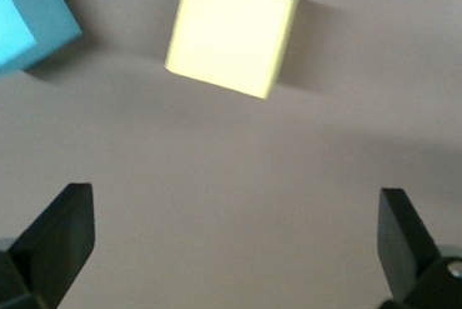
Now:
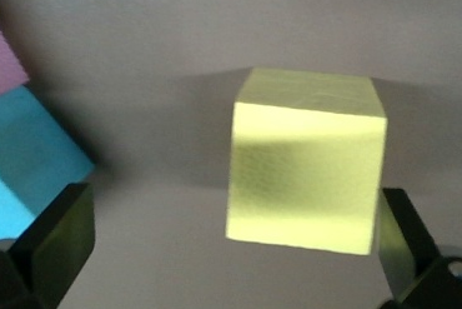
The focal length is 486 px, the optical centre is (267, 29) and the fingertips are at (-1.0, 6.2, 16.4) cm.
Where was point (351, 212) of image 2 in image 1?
[257, 63]
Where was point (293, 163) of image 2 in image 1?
[222, 22]
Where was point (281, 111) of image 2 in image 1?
out of view
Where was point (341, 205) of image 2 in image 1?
[251, 58]
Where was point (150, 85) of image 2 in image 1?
out of view
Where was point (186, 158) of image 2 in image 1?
[151, 36]
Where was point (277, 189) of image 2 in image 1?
[208, 39]
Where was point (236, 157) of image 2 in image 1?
[183, 10]
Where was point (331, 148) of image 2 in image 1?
[251, 16]
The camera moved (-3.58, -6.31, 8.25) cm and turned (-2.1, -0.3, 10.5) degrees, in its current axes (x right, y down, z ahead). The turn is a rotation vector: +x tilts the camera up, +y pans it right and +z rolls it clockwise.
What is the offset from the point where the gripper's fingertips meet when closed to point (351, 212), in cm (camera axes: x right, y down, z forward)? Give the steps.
In image 1: (257, 63)
Lens distortion: small
Corrected for the turn = (257, 63) rotated by (2.1, 0.3, -10.5) degrees = (264, 46)
Shift in y = 46 - 212 = -166 px
Pixels from centre = 46 - 29 = 17 px
Depth = (focal length * move down - pixels from centre * move ahead) / shift = (486 * (-6.31) - 17 * 8.25) / (-166) = (-3066.66 - 140.25) / (-166) = -3206.91 / (-166) = 19.3 cm
Right of the camera = (x - centre x) * depth / focal length = (351 - 267) * 19.3 / 486 = 3.3 cm
Down from the camera = (y - centre y) * depth / focal length = (212 - 29) * 19.3 / 486 = 7.3 cm
Offset = (right, down, depth) - fingertips = (3.3, 7.3, 19.3) - (-1.0, 6.2, 16.4) = (4.3, 1.1, 2.9) cm
Would closing now pinch that exact spot? no
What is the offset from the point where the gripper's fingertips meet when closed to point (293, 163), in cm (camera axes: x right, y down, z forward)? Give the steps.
In image 1: (222, 22)
Lens distortion: small
Corrected for the turn = (222, 22) rotated by (2.1, 0.3, -10.5) degrees = (222, 12)
Shift in y = 12 - 163 = -151 px
Pixels from centre = 12 - 29 = -17 px
Depth = (focal length * move down - pixels from centre * move ahead) / shift = (486 * (-6.31) - (-17) * 8.25) / (-151) = (-3066.66 - (-140.25)) / (-151) = -2926.41 / (-151) = 19.4 cm
Right of the camera = (x - centre x) * depth / focal length = (293 - 267) * 19.4 / 486 = 1.0 cm
Down from the camera = (y - centre y) * depth / focal length = (163 - 29) * 19.4 / 486 = 5.3 cm
Offset = (right, down, depth) - fingertips = (1.0, 5.3, 19.4) - (-1.0, 6.2, 16.4) = (2.0, -0.9, 3.0) cm
Would closing now pinch that exact spot? no
